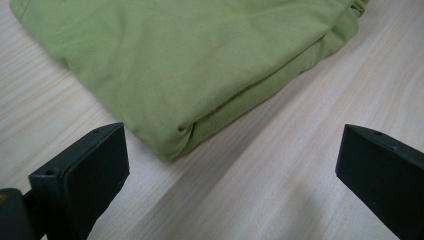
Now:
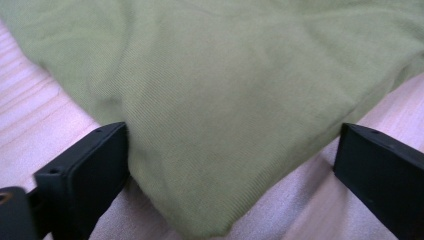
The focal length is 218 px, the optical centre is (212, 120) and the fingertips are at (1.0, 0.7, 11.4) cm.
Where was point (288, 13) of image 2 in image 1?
[239, 14]
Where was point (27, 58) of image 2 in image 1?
[52, 59]
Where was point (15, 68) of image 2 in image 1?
[42, 68]
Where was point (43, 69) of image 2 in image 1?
[64, 66]
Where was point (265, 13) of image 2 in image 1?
[222, 15]
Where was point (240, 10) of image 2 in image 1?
[204, 14]
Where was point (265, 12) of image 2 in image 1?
[223, 14]
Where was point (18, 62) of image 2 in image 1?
[44, 63]
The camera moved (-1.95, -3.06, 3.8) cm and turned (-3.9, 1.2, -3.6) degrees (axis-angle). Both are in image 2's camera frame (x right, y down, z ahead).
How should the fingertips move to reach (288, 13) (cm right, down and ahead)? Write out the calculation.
Same point in image 1: (239, 14)
Lens distortion: small
Corrected for the turn = (239, 14) rotated by (3.9, -1.2, 3.6) degrees = (243, -3)
Parallax in x = 243 − 288 = -45 px
Pixels from centre = 243 − 212 = 31 px
Depth = (focal length × move right − pixels from centre × move ahead) ÷ parallax = (218 × (-1.95) − 31 × 3.8) ÷ (-45) = (-425.1 − 117.8) ÷ (-45) = -542.9 ÷ (-45) = 12.1 cm
Right of the camera = (x − centre x) × depth ÷ focal length = (288 − 212) × 12.1 ÷ 218 = 4.2 cm
Down from the camera = (y − centre y) × depth ÷ focal length = (13 − 120) × 12.1 ÷ 218 = -5.9 cm
Offset = (right, down, depth) − fingertips = (4.2, -5.9, 12.1) − (1.0, 0.7, 11.4) = (3.2, -6.6, 0.7) cm
Between the fingers? no
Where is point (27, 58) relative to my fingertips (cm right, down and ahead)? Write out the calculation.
Same point in image 1: (52, 59)
Lens distortion: small
Corrected for the turn = (52, 59) rotated by (3.9, -1.2, 3.6) degrees = (46, 31)
Parallax in y = 31 − 58 = -27 px
Pixels from centre = 31 − 120 = -89 px
Depth = (focal length × move down − pixels from centre × move ahead) ÷ parallax = (218 × (-3.06) − (-89) × 3.8) ÷ (-27) = (-667.08 − (-338.2)) ÷ (-27) = -328.88 ÷ (-27) = 12.2 cm
Right of the camera = (x − centre x) × depth ÷ focal length = (27 − 212) × 12.2 ÷ 218 = -10.4 cm
Down from the camera = (y − centre y) × depth ÷ focal length = (58 − 120) × 12.2 ÷ 218 = -3.5 cm
Offset = (right, down, depth) − fingertips = (-10.4, -3.5, 12.2) − (1.0, 0.7, 11.4) = (-11.4, -4.2, 0.8) cm
Between the fingers? no
